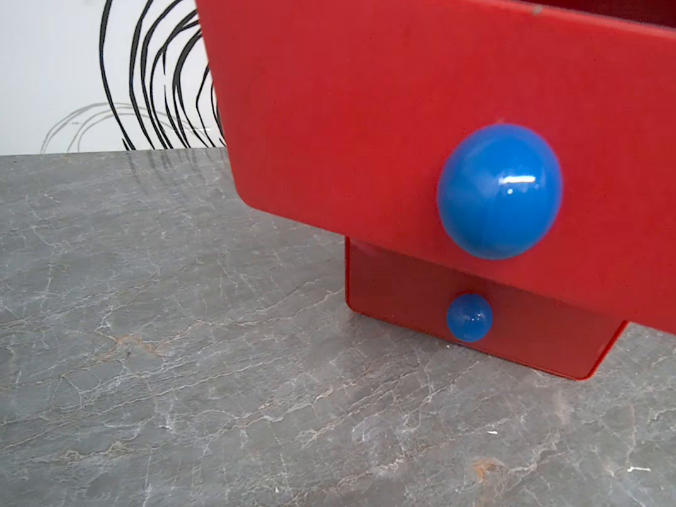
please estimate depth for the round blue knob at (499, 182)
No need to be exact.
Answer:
I'd say 4 inches.
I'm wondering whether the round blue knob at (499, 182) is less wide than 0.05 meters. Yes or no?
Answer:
Yes
